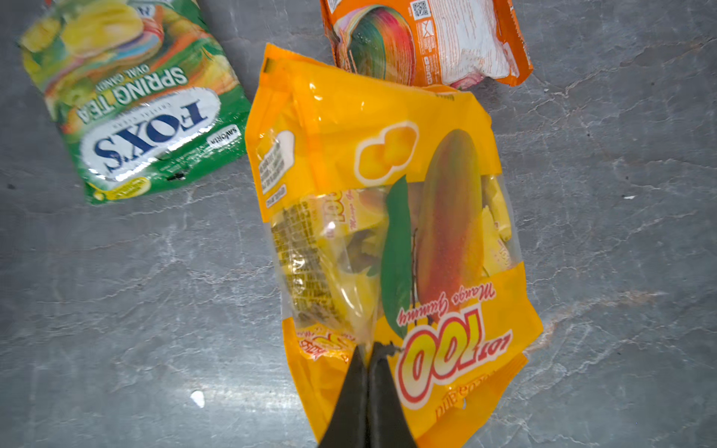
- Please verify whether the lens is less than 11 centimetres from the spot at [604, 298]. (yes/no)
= no
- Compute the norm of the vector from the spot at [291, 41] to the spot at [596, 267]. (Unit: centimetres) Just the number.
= 30.2
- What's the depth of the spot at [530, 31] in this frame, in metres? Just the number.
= 0.217
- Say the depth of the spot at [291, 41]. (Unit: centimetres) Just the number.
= 21.2
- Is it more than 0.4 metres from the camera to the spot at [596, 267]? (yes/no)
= no
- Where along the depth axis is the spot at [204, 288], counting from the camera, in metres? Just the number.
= 0.194
